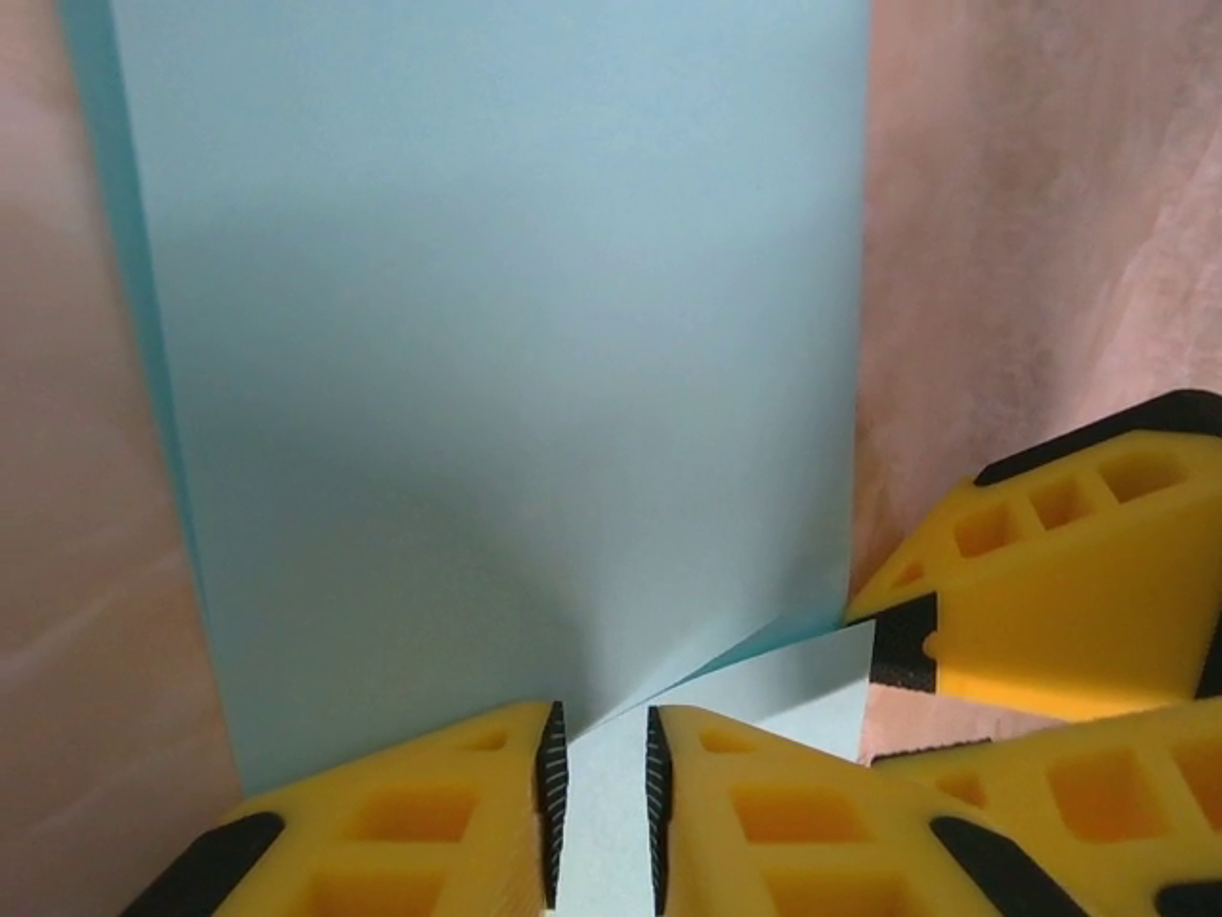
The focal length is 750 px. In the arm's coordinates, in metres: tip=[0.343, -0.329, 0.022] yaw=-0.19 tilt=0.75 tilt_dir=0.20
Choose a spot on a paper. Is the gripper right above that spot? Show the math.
Paper: pixel (506, 268)
Going straight down, the gripper lands at: (578, 722)
Error right in the picture ≈ -0.011 m
Error up in the picture ≈ 0.056 m
Picture right, in the arm's axes = (cos(yaw), sin(yaw)) = (cos(-0.19), sin(-0.19)) = (0.982, -0.189)
Picture up, in the arm's axes = (-sin(yaw), cos(yaw)) = (0.189, 0.982)
Move = error right × picture right + error up × picture up = -0.011 × (0.982, -0.189) + 0.056 × (0.189, 0.982) = (0.000, 0.057) m
New position = tip + move = (0.343, -0.329) + (0.000, 0.057) = (0.343, -0.272) m
Distance to move = √(0.000² + 0.057²) = 0.057 m
Lined up (within 0.02 m)? 0.057 ≥ 0.02, so no
